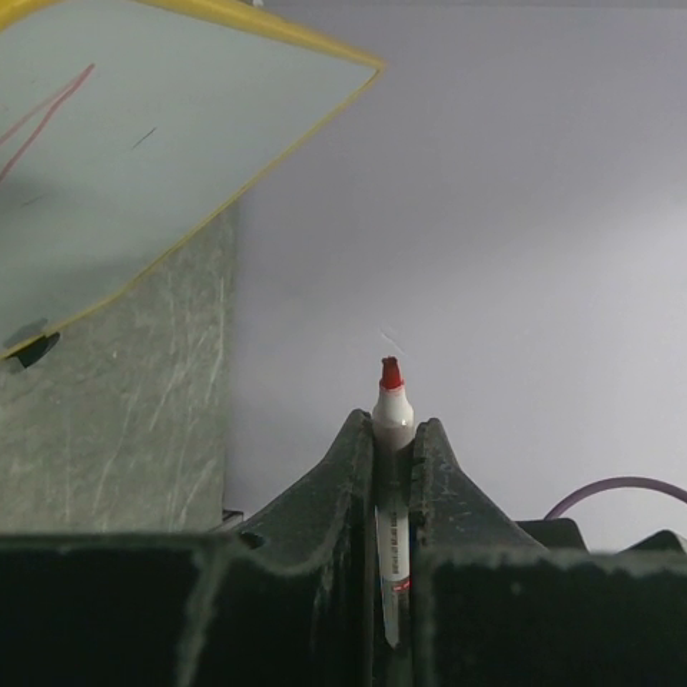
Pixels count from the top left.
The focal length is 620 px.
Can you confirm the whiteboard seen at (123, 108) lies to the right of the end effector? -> No.
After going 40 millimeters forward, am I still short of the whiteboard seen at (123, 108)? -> Yes.
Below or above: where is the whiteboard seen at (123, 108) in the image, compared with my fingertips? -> Above.
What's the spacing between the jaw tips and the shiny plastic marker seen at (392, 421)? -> 1.0 inches.
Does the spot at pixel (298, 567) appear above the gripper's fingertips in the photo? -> No.
